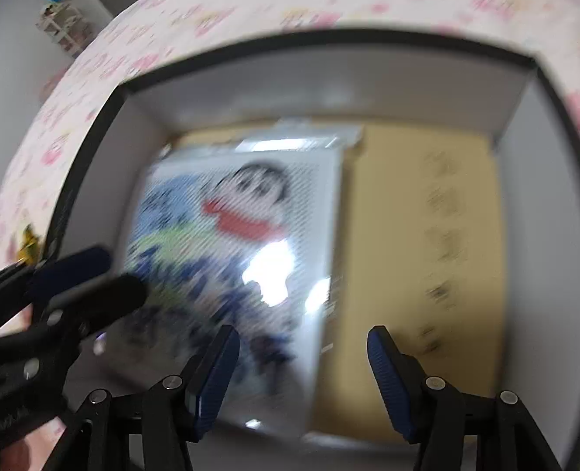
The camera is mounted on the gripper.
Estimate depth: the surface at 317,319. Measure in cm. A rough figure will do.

15 centimeters.

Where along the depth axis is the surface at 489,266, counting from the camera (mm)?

138 millimeters.

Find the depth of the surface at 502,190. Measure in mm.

136 millimeters.

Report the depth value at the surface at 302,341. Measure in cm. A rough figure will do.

15 centimeters.

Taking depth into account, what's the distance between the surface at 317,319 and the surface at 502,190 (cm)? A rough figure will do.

15 centimeters.

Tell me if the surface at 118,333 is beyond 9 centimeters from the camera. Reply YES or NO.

YES.

